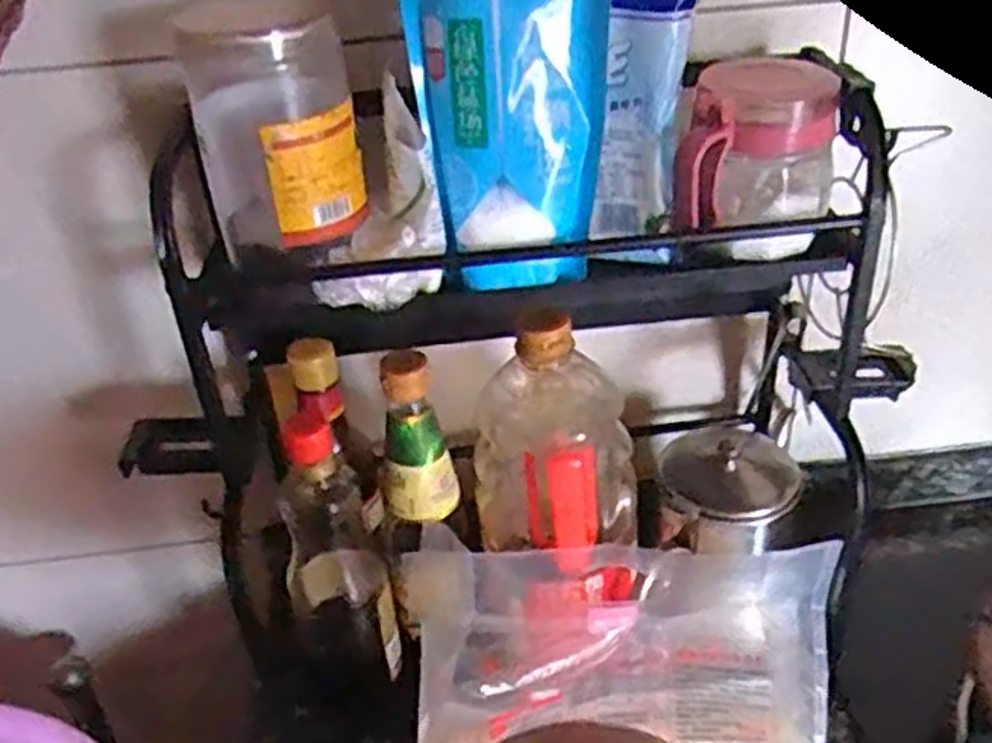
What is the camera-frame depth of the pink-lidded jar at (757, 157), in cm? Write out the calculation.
Opposite edges: (756, 56), (756, 260)
True span across the line of sight: about 11.7 cm
Span in pixels = 260 - 56 = 204 px
Focal length: about 910 px
Distance from the camera = focal length * true span / span in pixels = 910 * 11.7 / 204 = 52.2 cm
